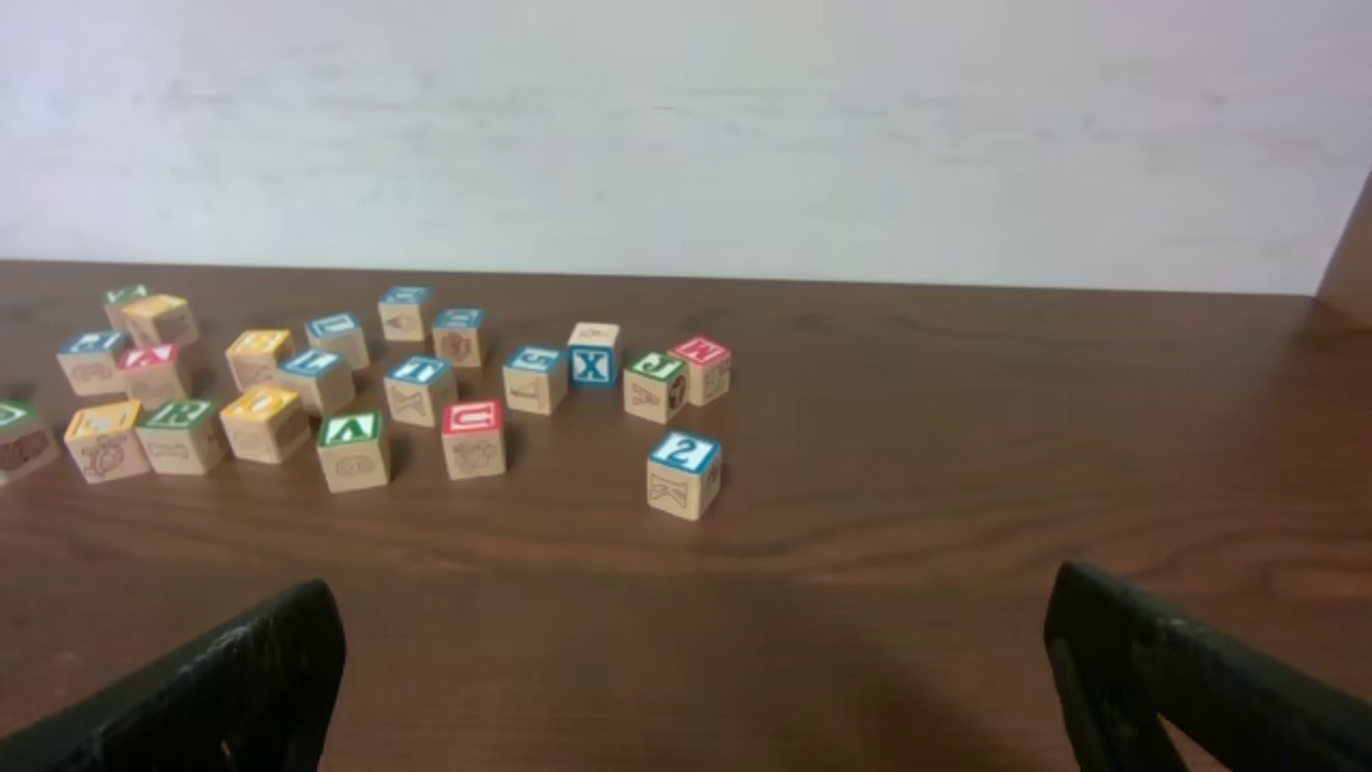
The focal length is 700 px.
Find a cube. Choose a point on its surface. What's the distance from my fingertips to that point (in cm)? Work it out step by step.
Where the fingertips would meet: at (677, 638), depth ≈ 9.5 cm
Cube: at (682, 459), depth ≈ 34.5 cm
Ahead = object depth − fingertip depth = 34.5 − 9.5 = 25.0 cm
Right of the fingertips ≈ 0.2 cm
Down from the fingertips ≈ 0.3 cm
Straight-line distance = √(ahead² + right² + down²) = √(25.0² + 0.2² + 0.3²) = 25.0 cm
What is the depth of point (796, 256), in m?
0.612
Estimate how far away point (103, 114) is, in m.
0.560
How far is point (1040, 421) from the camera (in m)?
0.440
